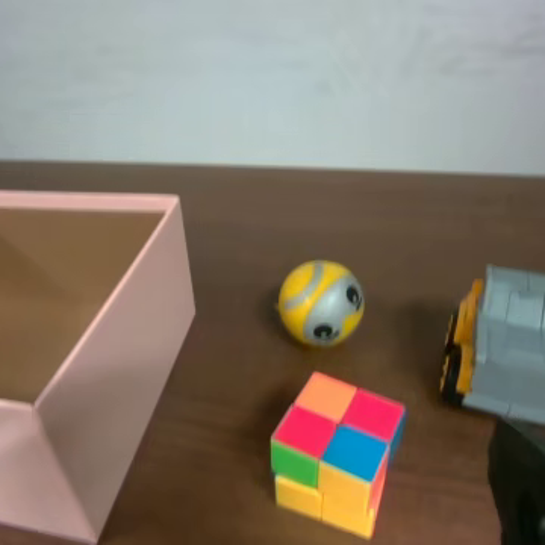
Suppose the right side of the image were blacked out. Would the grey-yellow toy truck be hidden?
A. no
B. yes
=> B. yes
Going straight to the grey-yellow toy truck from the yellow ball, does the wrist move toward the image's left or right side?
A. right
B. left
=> A. right
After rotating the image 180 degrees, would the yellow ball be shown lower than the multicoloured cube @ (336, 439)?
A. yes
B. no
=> A. yes
